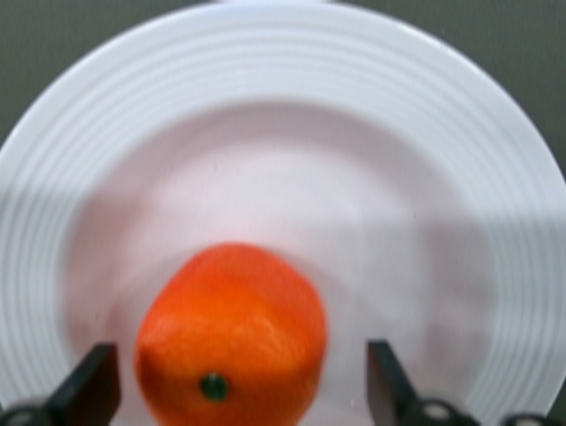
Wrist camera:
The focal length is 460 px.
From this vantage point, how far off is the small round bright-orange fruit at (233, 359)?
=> 136 mm
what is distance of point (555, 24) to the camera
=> 170 mm
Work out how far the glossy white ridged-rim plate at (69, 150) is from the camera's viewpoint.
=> 152 mm
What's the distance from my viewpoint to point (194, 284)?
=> 151 mm
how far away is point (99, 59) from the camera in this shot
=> 142 mm
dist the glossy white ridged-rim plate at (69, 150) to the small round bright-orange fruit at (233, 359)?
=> 88 mm
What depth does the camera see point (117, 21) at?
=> 168 mm
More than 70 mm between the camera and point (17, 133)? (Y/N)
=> Y
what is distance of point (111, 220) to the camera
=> 171 mm
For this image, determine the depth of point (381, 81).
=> 150 mm
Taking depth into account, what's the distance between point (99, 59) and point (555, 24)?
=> 164 mm
